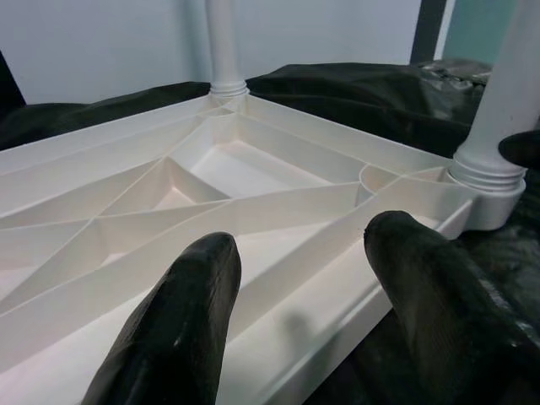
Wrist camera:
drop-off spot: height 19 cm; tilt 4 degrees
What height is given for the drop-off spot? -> 19 cm
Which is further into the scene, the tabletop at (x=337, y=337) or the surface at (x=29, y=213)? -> the surface at (x=29, y=213)
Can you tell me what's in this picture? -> A white plastic panel with raised ribs and upright round posts at its corners sits in front of a gripper's two dark fingers, with dark crumpled material around it.
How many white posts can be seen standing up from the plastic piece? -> Two
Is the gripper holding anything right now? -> No, its two dark fingers are open and nothing is gripped between them.
